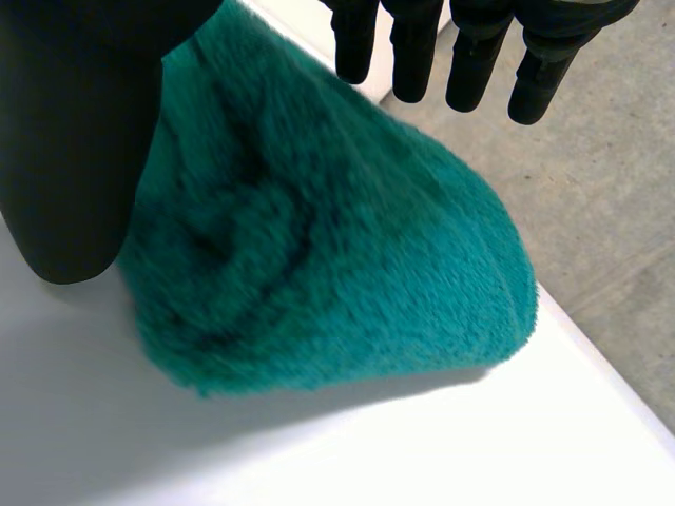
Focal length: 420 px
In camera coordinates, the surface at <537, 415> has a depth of 24.1 centimeters.
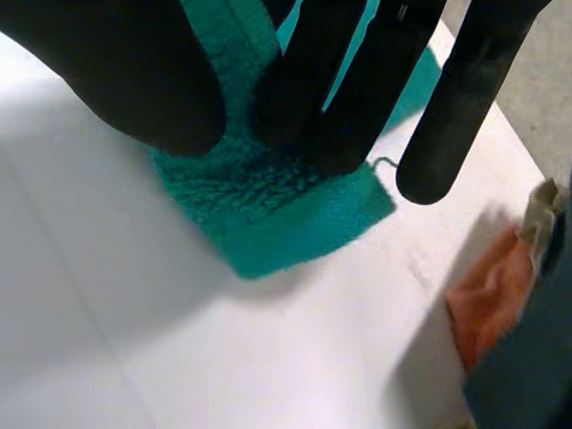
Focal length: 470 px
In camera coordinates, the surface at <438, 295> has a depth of 24.6 centimeters.
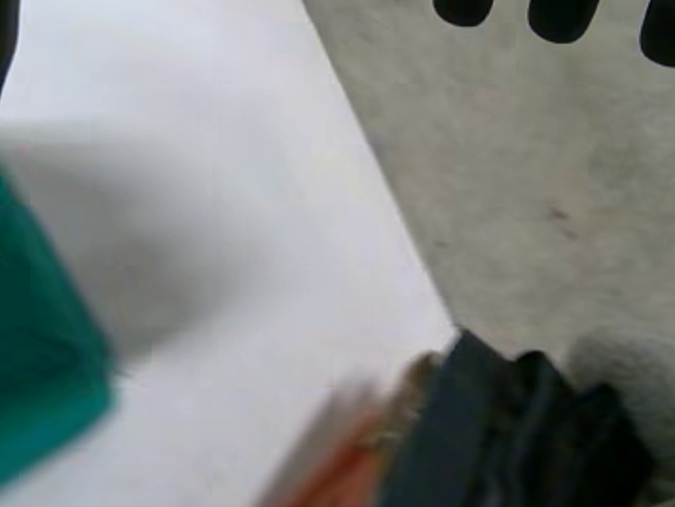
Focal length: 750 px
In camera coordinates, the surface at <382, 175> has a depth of 58.6 centimeters.
